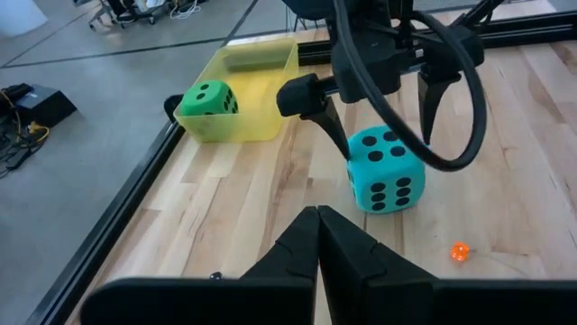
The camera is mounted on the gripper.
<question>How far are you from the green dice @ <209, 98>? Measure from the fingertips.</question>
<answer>16.9 inches</answer>
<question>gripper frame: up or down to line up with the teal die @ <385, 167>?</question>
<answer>down</answer>
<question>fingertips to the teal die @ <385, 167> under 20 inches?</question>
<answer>yes</answer>
